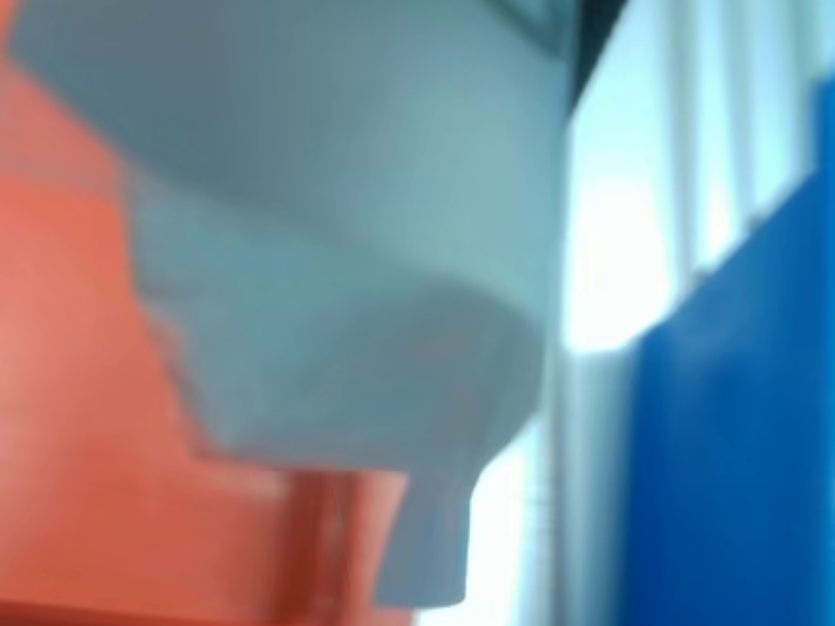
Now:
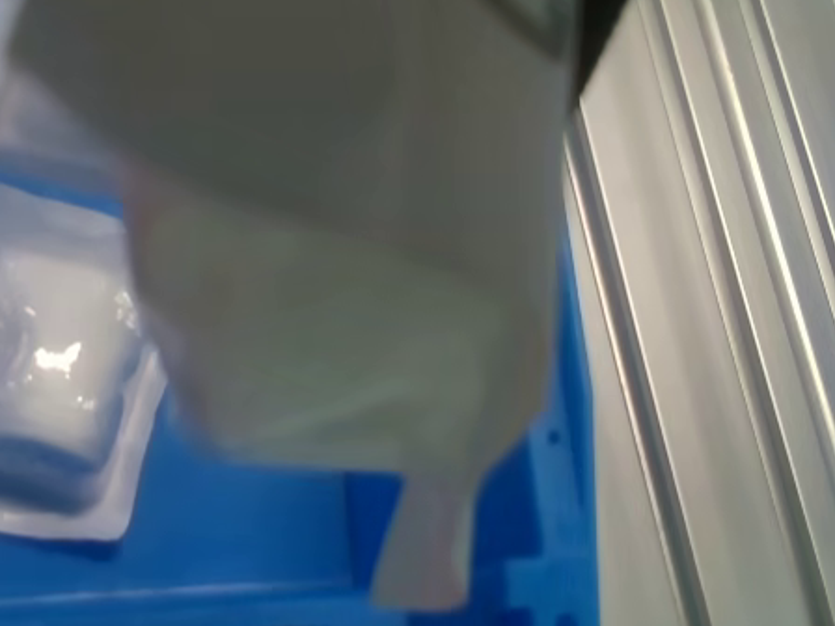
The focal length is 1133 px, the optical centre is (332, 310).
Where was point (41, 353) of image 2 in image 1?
out of view
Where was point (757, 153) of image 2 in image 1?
out of view
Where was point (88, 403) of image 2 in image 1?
out of view
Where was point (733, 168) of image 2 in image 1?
out of view
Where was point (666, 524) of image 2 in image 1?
out of view
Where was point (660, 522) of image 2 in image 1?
out of view
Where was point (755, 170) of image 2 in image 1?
out of view
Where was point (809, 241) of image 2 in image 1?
out of view
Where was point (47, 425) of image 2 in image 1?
out of view
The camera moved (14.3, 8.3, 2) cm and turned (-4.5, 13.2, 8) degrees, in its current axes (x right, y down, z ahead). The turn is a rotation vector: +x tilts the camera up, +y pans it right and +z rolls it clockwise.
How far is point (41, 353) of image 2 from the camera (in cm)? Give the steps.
In image 1: out of view, so can't triangulate
Estimated depth ~ 26.5 cm
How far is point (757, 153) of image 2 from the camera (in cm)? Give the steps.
In image 1: out of view, so can't triangulate
Estimated depth ~ 38.8 cm
